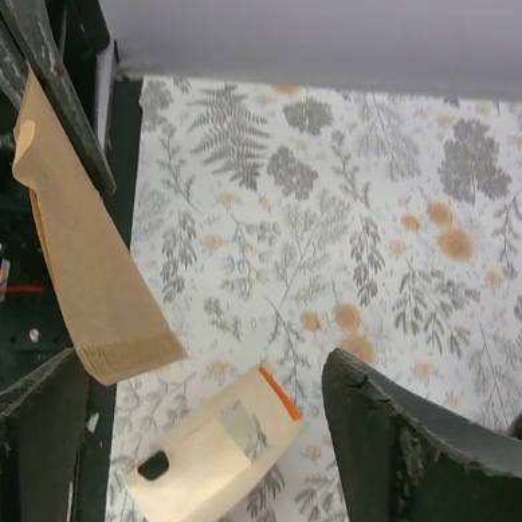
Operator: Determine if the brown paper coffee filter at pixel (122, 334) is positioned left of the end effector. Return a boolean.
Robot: true
